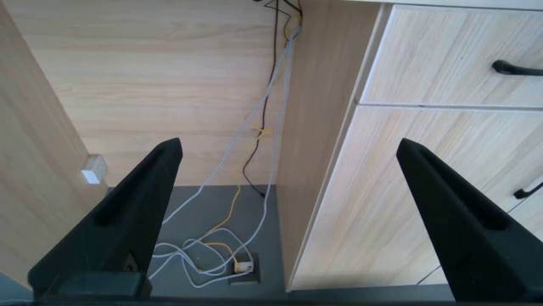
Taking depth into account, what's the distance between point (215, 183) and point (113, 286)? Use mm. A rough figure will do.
About 1163 mm
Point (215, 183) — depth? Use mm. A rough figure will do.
About 1210 mm
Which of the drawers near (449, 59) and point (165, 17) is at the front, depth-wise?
The drawers near (449, 59)
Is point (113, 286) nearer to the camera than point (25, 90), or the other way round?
Point (113, 286)
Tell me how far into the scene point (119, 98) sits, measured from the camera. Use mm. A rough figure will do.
About 892 mm
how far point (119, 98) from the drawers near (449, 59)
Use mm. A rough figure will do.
About 887 mm
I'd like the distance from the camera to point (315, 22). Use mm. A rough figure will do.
About 583 mm
